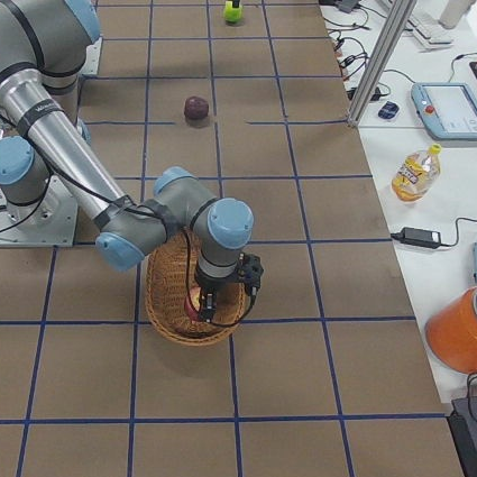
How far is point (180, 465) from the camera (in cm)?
89.9
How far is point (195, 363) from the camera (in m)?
1.008
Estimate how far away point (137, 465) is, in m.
0.897
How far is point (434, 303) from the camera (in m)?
1.160
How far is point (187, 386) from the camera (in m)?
0.980
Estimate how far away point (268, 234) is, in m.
1.195
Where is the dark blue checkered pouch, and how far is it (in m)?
(387, 111), 1.522 m
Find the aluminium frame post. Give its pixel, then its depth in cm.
(391, 33), 113.4 cm
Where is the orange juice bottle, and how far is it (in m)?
(419, 171), 1.252 m
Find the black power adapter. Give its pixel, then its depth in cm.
(412, 236), 125.8 cm
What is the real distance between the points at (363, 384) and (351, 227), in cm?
45.1
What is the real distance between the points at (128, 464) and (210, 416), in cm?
20.6
